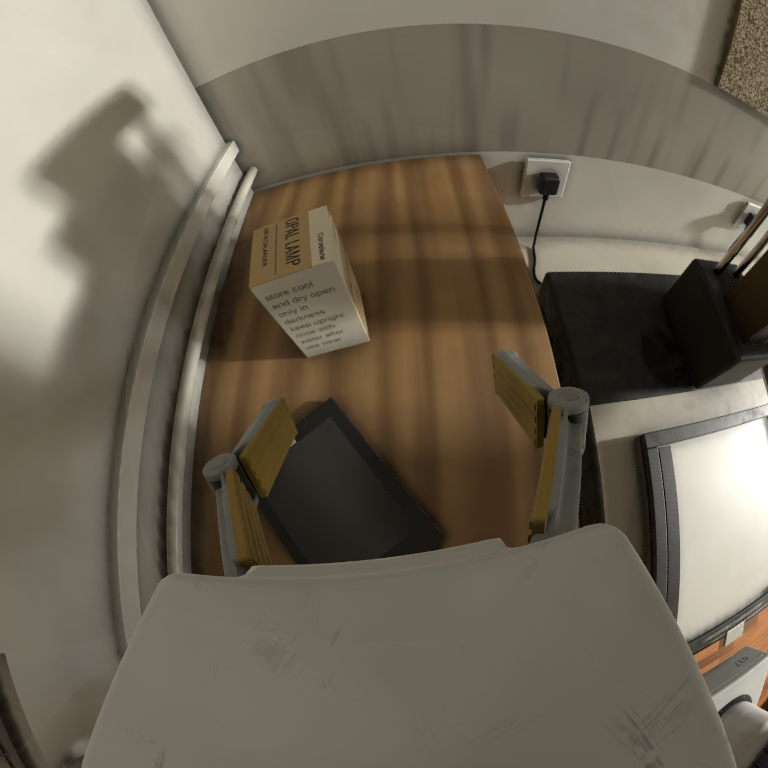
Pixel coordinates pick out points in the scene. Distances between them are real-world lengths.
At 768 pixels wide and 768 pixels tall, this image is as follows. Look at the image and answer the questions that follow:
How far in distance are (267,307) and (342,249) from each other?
8.8 cm

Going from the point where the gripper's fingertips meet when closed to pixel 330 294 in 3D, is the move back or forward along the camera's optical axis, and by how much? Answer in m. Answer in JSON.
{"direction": "forward", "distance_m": 0.078}

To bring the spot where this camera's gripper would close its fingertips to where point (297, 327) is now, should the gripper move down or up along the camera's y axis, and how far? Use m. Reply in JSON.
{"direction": "up", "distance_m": 0.060}

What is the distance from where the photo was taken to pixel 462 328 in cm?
32.0

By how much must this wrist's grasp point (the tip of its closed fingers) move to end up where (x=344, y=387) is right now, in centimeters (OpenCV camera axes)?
(-4.1, -0.6, 14.6)

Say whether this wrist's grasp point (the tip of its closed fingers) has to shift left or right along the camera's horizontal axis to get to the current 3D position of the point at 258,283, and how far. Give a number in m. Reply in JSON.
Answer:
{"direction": "left", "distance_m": 0.095}

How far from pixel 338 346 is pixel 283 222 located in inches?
5.31

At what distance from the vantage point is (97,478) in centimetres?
18.8

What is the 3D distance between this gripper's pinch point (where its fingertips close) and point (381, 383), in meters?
0.14

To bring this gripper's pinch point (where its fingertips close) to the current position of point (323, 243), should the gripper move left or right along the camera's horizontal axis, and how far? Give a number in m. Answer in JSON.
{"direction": "left", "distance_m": 0.047}

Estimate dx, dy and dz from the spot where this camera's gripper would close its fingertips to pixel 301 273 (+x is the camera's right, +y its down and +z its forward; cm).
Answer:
(-6.2, -8.9, 4.9)

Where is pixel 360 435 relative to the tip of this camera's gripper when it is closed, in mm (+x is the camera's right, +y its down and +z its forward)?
(-24, 36, 115)

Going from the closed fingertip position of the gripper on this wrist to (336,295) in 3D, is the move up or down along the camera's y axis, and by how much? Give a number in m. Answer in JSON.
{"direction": "up", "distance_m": 0.080}

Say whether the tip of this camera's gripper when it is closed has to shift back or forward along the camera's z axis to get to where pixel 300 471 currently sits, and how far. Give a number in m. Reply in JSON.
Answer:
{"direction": "forward", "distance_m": 0.111}

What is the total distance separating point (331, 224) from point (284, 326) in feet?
0.32

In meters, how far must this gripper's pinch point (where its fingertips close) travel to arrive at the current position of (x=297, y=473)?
0.15

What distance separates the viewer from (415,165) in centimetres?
43.2

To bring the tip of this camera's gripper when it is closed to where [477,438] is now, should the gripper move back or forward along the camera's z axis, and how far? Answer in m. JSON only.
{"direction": "forward", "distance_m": 0.108}

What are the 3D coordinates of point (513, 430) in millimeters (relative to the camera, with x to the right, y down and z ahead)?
(116, 42, 277)

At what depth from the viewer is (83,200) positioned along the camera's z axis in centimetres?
16.5
